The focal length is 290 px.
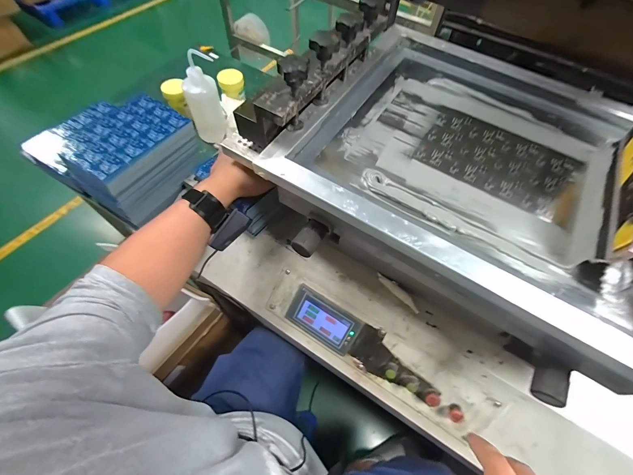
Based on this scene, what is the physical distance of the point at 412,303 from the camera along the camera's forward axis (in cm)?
51.3

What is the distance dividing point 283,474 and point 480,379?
1.117 ft

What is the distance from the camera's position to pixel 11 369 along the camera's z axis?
0.222 metres

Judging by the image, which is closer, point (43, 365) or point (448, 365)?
point (43, 365)

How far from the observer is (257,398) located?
593 millimetres

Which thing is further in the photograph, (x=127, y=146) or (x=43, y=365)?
(x=127, y=146)

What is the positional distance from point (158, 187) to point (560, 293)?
25.84 inches

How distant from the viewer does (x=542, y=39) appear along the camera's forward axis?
48.1 centimetres

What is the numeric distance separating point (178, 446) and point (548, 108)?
67.2cm

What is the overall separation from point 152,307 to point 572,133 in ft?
2.193

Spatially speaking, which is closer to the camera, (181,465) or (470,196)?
(181,465)

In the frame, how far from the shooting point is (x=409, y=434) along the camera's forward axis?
1.042 meters

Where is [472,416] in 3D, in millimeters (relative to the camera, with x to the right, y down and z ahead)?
(264, 303, 490)

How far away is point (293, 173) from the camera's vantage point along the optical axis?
1.154 feet

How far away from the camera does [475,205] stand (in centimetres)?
36.8

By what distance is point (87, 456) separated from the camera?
0.652ft

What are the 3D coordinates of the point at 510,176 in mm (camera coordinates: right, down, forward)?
(262, -82, 392)

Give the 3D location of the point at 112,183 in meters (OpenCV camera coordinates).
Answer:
(-0.342, -0.091, 0.486)

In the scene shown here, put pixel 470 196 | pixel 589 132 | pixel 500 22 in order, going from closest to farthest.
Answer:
pixel 470 196
pixel 589 132
pixel 500 22

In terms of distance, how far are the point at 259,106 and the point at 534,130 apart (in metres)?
0.409

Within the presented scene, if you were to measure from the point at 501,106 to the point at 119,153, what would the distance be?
0.645 metres

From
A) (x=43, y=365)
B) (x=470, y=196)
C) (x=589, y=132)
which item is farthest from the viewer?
(x=589, y=132)

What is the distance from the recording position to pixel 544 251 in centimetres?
34.3
